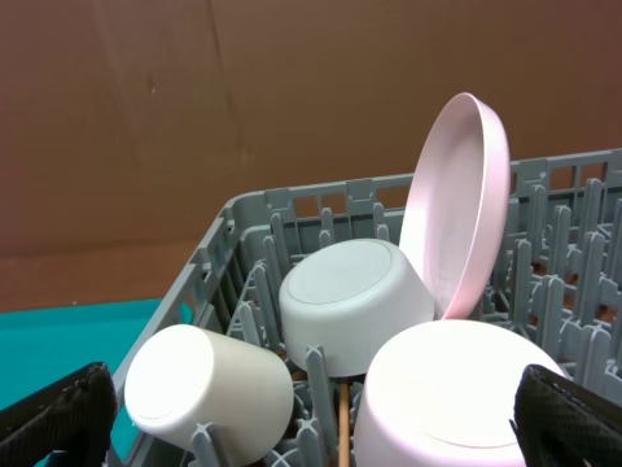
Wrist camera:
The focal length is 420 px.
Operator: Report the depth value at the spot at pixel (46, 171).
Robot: About 623 mm.
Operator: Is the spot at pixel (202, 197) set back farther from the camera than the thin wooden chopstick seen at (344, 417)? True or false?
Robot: True.
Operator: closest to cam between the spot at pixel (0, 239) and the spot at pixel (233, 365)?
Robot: The spot at pixel (233, 365).
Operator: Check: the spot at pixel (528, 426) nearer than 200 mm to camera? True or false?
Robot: True.
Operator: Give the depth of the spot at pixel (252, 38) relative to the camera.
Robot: About 524 mm.
